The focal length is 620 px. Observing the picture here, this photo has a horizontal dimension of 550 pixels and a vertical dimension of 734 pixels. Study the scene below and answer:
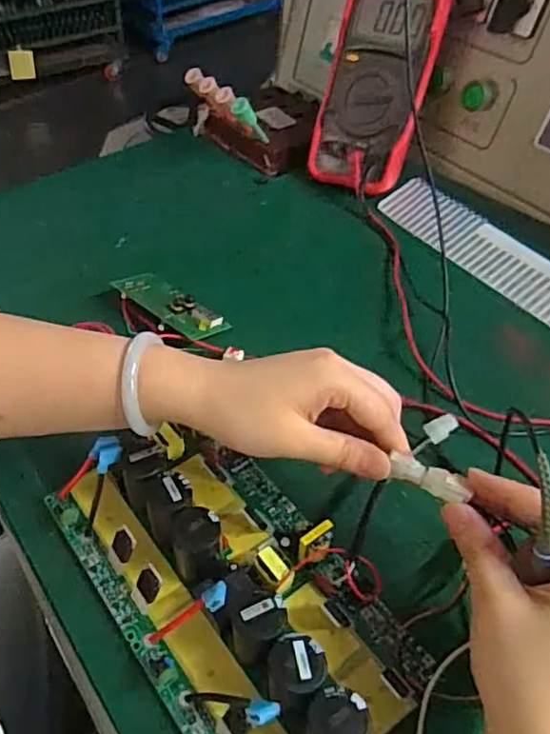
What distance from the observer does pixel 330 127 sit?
25.94 inches

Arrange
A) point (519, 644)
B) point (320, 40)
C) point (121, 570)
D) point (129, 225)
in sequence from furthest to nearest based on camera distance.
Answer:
point (320, 40) > point (129, 225) > point (121, 570) > point (519, 644)

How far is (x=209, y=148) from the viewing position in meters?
0.752

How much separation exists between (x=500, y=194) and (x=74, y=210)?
43.9 cm

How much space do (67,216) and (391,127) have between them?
349mm

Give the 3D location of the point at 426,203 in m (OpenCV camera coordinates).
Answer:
(0.145, -0.165, 0.652)

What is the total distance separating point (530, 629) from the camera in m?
0.287

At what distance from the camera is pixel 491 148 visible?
641mm

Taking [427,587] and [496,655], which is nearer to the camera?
[496,655]

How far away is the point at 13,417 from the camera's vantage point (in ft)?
1.157

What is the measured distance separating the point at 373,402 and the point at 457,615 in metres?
0.152

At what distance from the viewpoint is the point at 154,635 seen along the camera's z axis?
14.13 inches

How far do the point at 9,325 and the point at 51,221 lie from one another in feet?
1.083

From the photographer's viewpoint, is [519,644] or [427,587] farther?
[427,587]

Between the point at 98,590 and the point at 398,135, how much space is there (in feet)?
1.666

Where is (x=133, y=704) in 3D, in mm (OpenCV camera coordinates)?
(-86, 198, 351)

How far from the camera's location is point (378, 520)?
424 mm

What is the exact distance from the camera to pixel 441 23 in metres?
0.604

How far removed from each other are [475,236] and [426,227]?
51 millimetres

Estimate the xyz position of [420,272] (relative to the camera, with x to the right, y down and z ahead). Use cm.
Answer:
(12.4, -8.5, 58.3)

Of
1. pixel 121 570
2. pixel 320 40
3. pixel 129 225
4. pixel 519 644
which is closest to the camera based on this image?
pixel 519 644

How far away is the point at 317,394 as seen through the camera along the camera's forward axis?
342 millimetres
